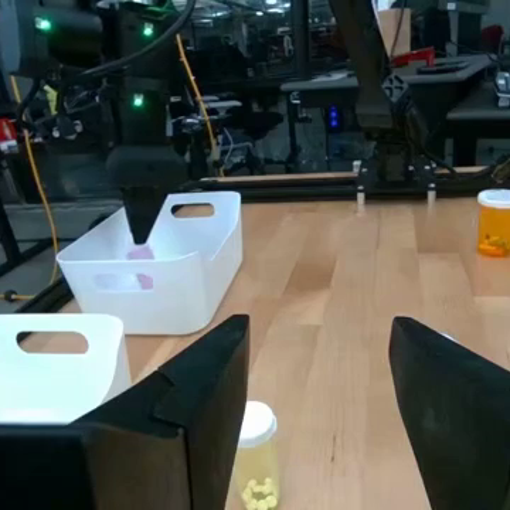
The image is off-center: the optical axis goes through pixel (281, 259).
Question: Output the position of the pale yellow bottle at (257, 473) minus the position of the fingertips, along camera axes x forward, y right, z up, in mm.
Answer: (143, -24, -99)

